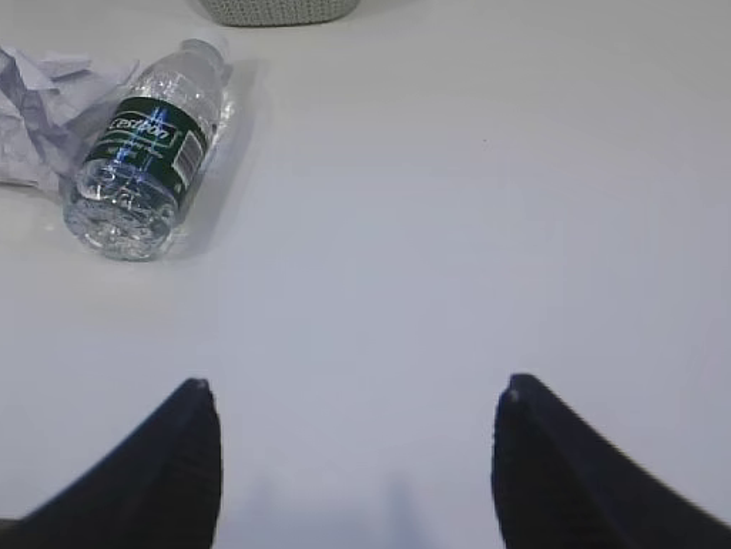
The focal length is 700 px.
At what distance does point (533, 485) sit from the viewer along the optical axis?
9.8cm

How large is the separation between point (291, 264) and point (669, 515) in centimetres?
34.2

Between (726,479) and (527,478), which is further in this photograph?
(726,479)

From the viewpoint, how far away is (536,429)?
0.317ft

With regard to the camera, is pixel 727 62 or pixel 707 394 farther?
pixel 727 62

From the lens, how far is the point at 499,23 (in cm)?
53.1

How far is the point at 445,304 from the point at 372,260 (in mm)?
51

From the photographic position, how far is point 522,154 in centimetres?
45.0

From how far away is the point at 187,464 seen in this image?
99 mm

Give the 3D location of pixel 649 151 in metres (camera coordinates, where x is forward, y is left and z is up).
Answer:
(0.444, -0.179, 0.078)

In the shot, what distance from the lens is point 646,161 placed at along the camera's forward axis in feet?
1.441

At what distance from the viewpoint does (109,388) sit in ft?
1.217

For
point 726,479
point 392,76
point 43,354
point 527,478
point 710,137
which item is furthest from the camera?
point 392,76

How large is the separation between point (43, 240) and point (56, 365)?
9.2cm

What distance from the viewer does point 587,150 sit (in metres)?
0.448

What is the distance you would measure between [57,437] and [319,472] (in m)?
0.136

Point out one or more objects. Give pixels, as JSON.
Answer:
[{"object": "toppled clear plastic water bottle", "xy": [150, 149]}]

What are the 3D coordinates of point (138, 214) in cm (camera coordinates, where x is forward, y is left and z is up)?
(38.5, 12.5, 3.3)
